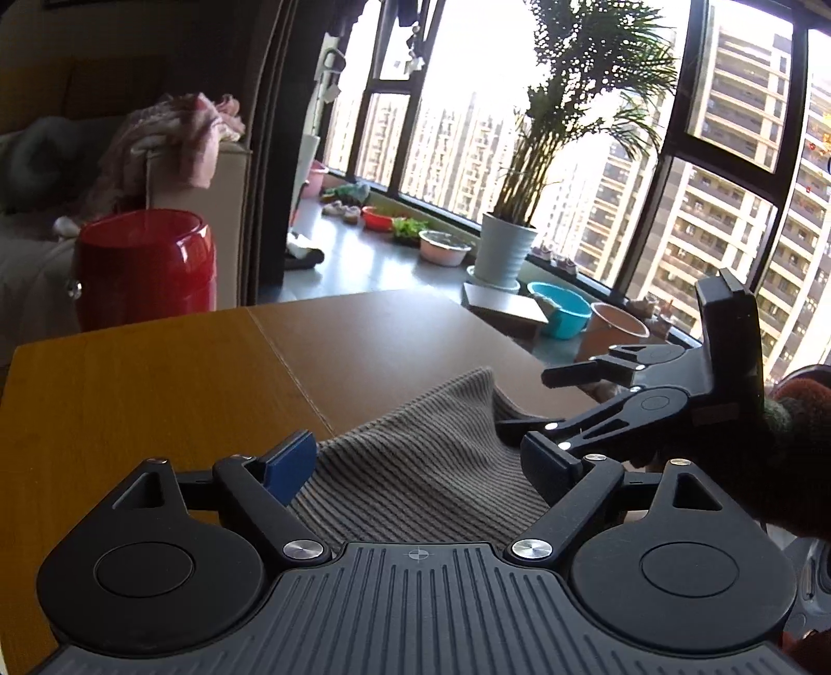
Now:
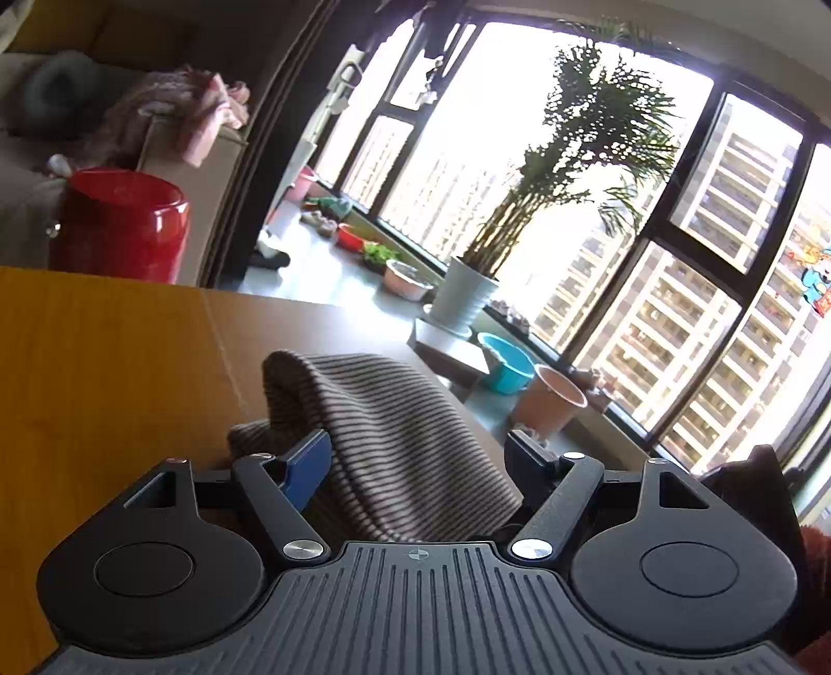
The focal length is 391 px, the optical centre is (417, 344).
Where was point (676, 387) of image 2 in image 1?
hidden
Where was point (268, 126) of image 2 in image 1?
[267, 130]
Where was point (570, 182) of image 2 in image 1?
[580, 114]
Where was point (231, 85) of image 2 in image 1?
[218, 101]
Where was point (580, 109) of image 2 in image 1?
[570, 40]
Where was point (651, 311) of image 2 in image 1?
[685, 227]
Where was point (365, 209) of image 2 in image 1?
[383, 187]
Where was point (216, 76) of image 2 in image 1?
[200, 96]
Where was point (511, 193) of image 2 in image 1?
[525, 138]
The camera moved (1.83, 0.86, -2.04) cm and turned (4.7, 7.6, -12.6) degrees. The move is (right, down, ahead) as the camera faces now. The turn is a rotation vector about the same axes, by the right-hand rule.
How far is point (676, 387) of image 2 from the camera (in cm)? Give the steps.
Match in image 1: hidden, so can't triangulate
Depth ≈ 171.9 cm
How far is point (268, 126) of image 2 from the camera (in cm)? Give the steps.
Match in image 1: (267, 130)
Lens distortion: too large to triangulate
Depth ≈ 92.6 cm
